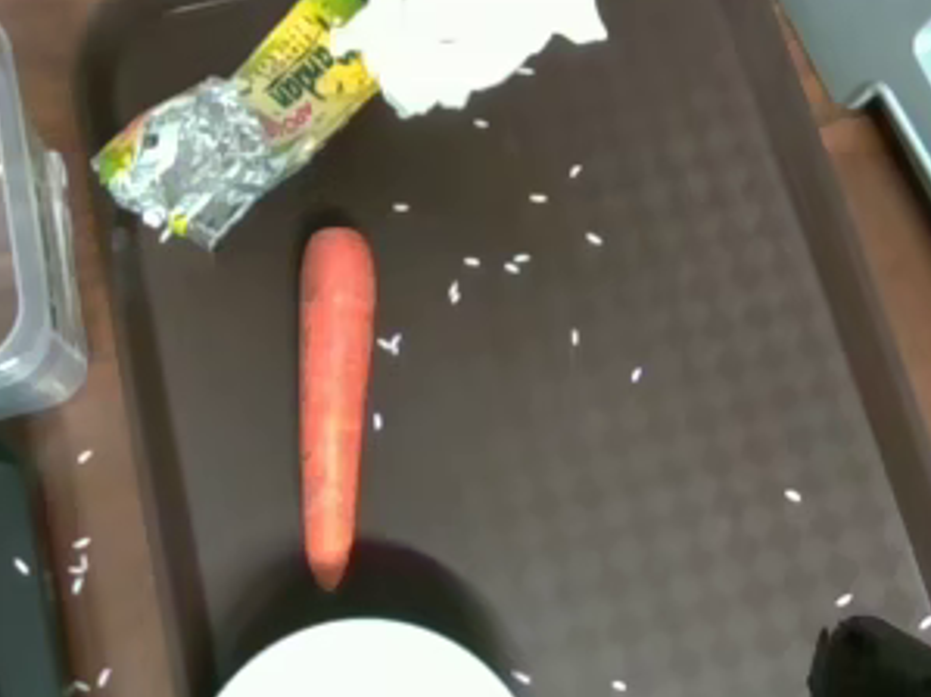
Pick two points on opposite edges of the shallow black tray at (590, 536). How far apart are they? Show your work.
Real span ≈ 30.5 cm
Edge pixels: (159, 552), (877, 312)
Span in pixels = √((877 − 159)² + (552 − 312)²) = 757 px
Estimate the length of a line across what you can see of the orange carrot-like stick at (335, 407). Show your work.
Real span ≈ 13.7 cm
Edge pixels: (331, 589), (340, 228)
Span in pixels = √((340 − 331)² + (589 − 228)²) = 361 px
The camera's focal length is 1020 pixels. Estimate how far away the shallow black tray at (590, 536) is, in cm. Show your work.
Depth = focal length × real span / span in pixels = 1020 × 30.5 / 757 = 41.1 cm
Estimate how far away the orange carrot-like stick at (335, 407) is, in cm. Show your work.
Depth = focal length × real span / span in pixels = 1020 × 13.7 / 361 = 38.7 cm
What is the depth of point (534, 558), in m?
0.390
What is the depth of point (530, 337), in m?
0.411
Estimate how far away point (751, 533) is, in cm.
39.4
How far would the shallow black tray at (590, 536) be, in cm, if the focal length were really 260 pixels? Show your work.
Depth = focal length × real span / span in pixels = 260 × 30.5 / 757 = 10.5 cm
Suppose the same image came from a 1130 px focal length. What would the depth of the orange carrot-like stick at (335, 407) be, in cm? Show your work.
Depth = focal length × real span / span in pixels = 1130 × 13.7 / 361 = 42.9 cm
